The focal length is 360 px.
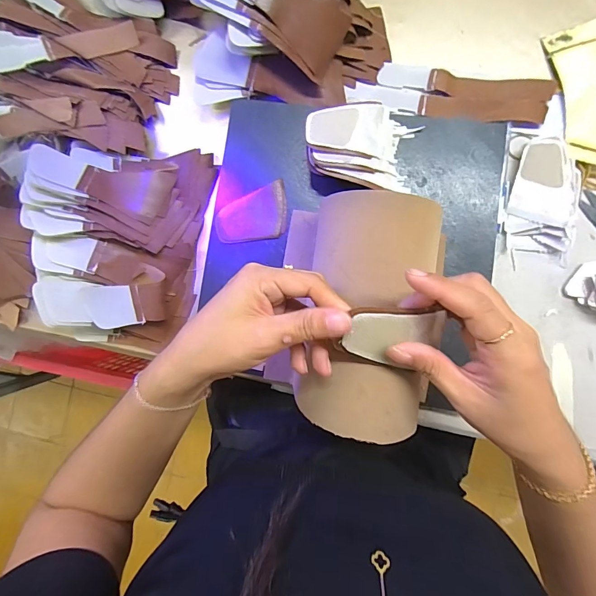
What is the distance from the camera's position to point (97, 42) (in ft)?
1.289

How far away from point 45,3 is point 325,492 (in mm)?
572

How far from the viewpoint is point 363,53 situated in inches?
15.67

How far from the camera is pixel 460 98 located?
1.291 feet

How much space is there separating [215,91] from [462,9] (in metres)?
0.292

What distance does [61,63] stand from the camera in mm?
391

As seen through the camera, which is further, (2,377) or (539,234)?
(2,377)

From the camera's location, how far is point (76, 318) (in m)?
0.393

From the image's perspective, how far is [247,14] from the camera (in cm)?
33.5

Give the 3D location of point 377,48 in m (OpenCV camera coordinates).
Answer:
(0.091, -0.285, 0.399)

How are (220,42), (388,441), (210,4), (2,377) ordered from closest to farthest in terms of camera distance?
(388,441), (210,4), (220,42), (2,377)

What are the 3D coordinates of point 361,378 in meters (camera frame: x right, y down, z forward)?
(0.045, 0.057, 0.264)

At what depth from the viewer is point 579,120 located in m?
0.382

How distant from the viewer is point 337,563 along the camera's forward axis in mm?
203

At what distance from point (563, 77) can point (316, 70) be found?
0.264 metres

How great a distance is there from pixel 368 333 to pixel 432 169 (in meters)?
0.236

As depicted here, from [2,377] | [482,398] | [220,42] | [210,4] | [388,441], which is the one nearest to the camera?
[482,398]

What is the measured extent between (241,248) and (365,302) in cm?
18.3

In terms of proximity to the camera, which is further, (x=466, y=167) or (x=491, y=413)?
(x=466, y=167)

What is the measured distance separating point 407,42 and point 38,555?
0.574 m

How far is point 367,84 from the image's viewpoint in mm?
405

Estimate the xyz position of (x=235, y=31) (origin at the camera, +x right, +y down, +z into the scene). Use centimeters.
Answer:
(-6.3, -26.6, 34.4)
